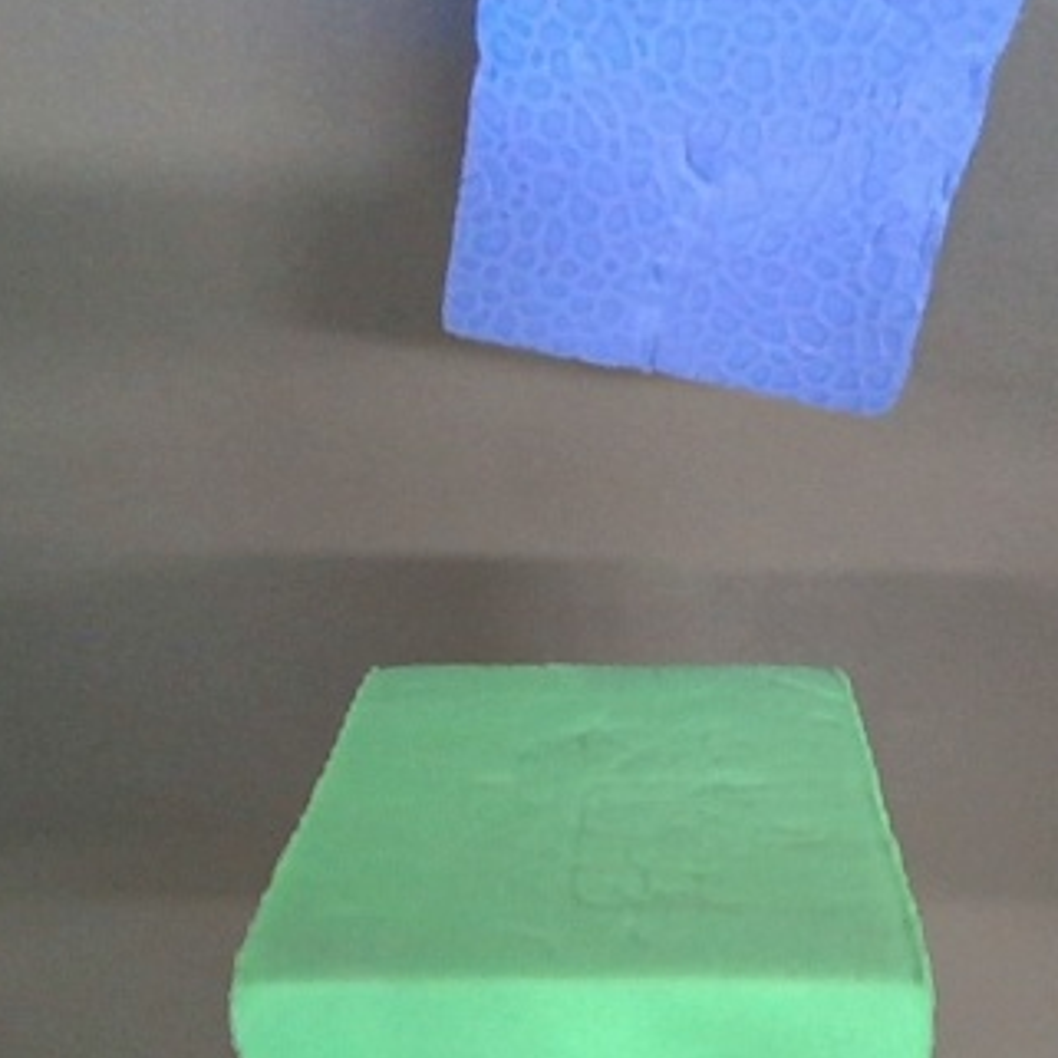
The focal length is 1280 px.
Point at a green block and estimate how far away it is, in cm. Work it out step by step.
Pixel: (585, 997)
Edge pixels: (235, 1033), (931, 1033)
Size in the image = 931 - 235 = 696 px
Physical size ≈ 5.6 cm
Depth = focal length * physical size / size in the image = 1280 * 5.6 / 696 = 10.3 cm
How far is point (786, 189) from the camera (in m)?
0.146
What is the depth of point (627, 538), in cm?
23.1
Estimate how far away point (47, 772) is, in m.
0.252
